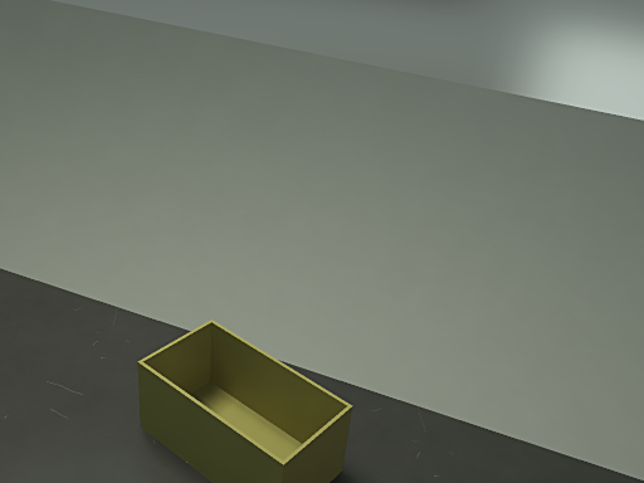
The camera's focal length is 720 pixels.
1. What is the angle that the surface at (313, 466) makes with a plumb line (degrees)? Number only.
0
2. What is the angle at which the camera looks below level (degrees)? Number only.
30
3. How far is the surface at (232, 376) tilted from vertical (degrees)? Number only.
0
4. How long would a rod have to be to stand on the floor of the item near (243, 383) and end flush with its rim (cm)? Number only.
7.4
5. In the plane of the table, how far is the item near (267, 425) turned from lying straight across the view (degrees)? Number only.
38
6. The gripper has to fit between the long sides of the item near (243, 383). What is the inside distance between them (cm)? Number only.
8.2
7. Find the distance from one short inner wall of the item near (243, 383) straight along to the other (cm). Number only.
16.3
